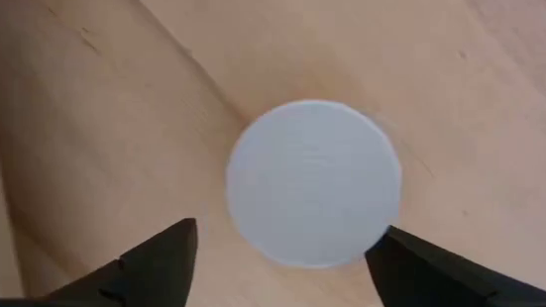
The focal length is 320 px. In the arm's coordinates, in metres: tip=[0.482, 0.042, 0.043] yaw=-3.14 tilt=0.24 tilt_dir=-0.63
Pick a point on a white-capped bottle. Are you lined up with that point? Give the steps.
White-capped bottle: at (314, 183)
Where the gripper would land: (284, 229)
Gap right in the picture ~ 0.009 m
Gap up in the picture ~ 0.023 m
Picture right, in the arm's axes = (cos(yaw), sin(yaw)) = (cos(-3.14), sin(-3.14)) = (-1.000, -0.002)
Picture up, in the arm's axes = (-sin(yaw), cos(yaw)) = (0.002, -1.000)
Move = gap right * picture right + gap up * picture up = 0.009 * (-1.000, -0.002) + 0.023 * (0.002, -1.000) = (-0.009, -0.023) m
New position = tip + move = (0.482, 0.042) + (-0.009, -0.023) = (0.473, 0.019) m
Length of the move = sqrt((-0.009)**2 + (-0.023)**2) = 0.025 m
Lined up (within 0.02 m)? 0.025 >= 0.02, so no
